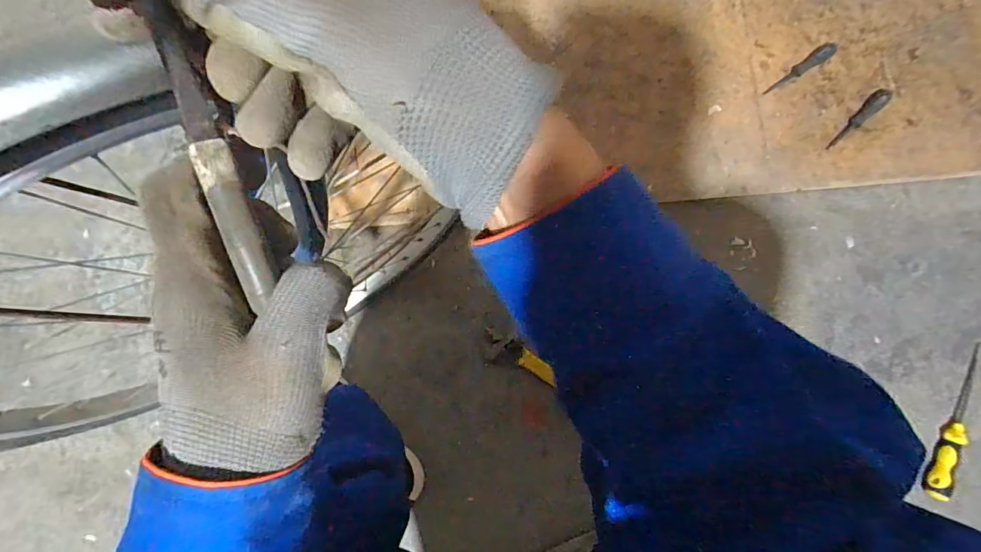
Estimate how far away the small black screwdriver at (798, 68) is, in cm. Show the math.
Edges: (761, 93), (837, 43)
True size parallel to the image plane ≈ 15.5 cm
Size in pixels = √((837 − 761)² + (93 − 43)²) = 91 px
Focal length ≈ 450 px
Depth = focal length × true size ÷ size in pixels = 450 × 15.5 ÷ 91 = 76.6 cm
